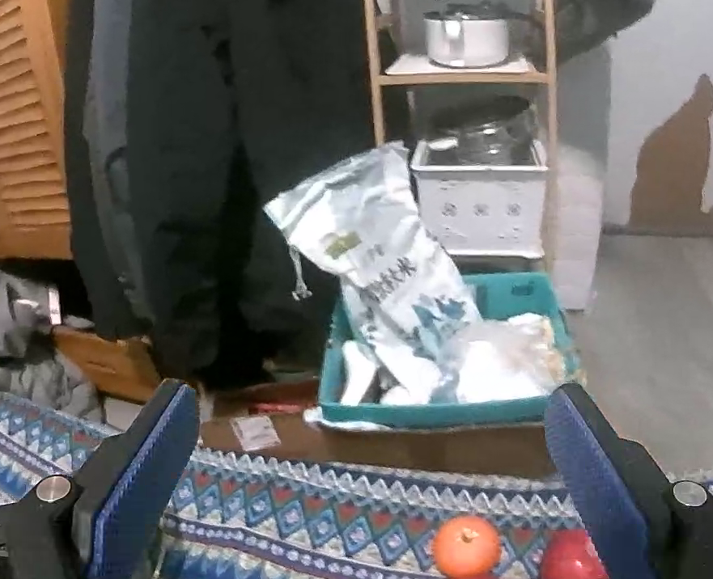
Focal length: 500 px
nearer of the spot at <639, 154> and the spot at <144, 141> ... spot at <144, 141>
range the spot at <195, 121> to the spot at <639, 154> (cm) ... 142
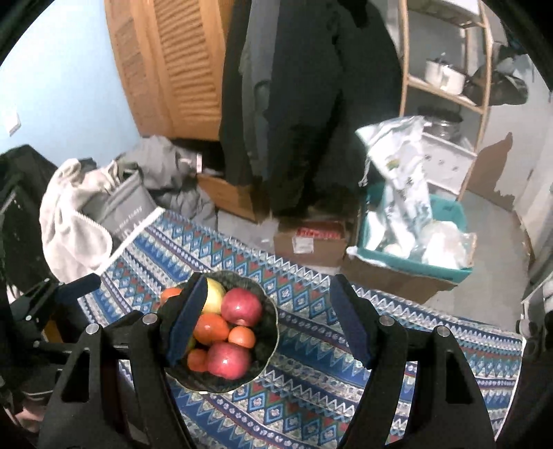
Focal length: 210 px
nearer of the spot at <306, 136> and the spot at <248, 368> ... spot at <248, 368>
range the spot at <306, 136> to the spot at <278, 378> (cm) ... 50
